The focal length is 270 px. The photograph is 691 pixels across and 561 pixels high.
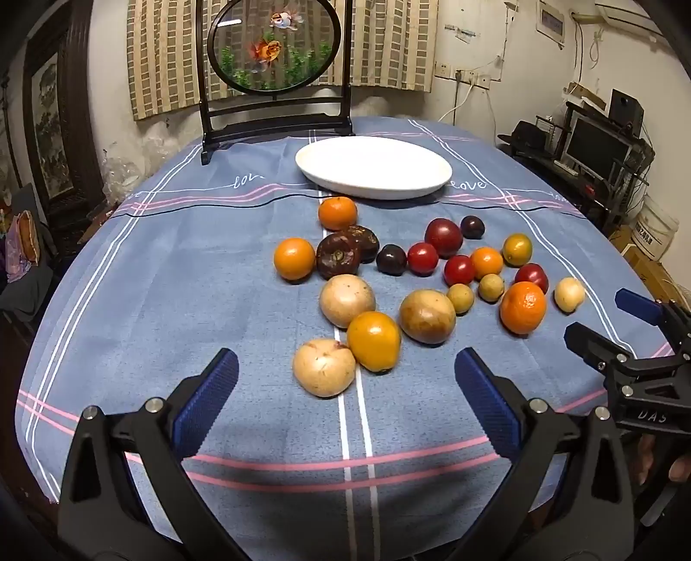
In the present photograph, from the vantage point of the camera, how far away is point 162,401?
62mm

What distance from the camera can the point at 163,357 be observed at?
172 mm

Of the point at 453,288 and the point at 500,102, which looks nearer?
the point at 453,288

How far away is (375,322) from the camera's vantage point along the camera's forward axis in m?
0.172

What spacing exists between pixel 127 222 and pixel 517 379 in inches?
20.39

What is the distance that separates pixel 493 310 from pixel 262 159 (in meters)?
0.456

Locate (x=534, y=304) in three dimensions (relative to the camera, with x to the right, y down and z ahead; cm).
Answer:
(15.6, 2.5, 17.8)

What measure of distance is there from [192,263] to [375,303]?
19.7cm

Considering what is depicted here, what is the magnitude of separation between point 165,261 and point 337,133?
53.2 centimetres

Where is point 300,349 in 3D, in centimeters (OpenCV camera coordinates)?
(-3.0, 5.0, 16.8)

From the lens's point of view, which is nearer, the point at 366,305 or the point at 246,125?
the point at 366,305

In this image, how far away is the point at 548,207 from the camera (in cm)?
36.3

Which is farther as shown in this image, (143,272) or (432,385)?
(143,272)

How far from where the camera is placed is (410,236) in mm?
297

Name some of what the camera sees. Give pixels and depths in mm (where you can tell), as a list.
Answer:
- round goldfish screen [271,43]
- pale round fruit [323,366]: 156 mm
- white oval plate [374,165]: 440 mm
- desk [129,276]: 234 mm
- yellow-orange fruit [374,340]: 166 mm

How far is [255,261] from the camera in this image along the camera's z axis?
0.259 meters

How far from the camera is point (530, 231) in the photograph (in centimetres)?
32.1

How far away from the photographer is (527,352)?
18.2 centimetres
